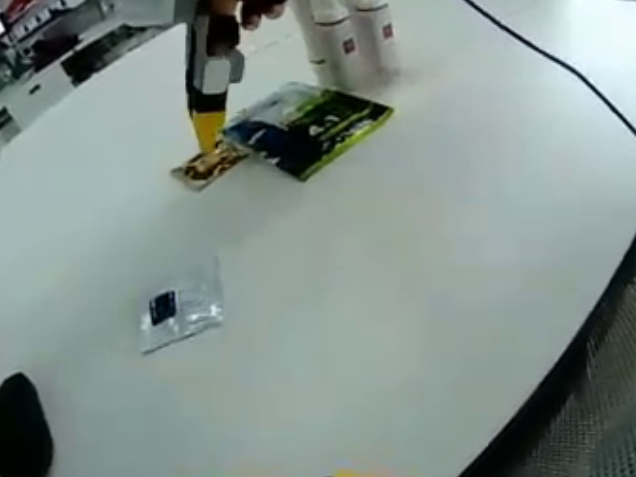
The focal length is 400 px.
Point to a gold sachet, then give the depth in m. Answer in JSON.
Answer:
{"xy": [209, 169], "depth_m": 0.372}

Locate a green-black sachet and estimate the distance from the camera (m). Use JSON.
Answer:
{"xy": [320, 127], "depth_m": 0.365}

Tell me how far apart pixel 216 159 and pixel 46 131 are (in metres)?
0.62

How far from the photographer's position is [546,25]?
485mm

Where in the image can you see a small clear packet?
[180, 301]

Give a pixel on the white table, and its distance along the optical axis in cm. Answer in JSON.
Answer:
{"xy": [459, 258], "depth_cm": 23.7}

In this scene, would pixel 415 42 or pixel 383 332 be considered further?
pixel 415 42

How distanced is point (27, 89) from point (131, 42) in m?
0.92

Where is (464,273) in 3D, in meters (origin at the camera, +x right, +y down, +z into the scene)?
(0.088, 0.019, 0.229)

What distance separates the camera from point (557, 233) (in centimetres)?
23.1

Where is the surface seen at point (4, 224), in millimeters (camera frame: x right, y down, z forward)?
(-471, -41, 469)

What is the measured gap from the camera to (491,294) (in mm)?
215

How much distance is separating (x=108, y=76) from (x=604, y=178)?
1.00 meters

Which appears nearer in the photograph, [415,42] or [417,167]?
[417,167]

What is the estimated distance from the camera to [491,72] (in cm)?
39.2

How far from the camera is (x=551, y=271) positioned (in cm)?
21.4

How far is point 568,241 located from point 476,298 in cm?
8.2

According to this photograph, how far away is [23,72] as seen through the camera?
2215mm

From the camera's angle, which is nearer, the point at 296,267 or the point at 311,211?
the point at 296,267

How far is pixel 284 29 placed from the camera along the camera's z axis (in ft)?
2.12

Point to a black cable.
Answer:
(551,53)

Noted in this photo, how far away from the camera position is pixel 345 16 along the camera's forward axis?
35.4cm
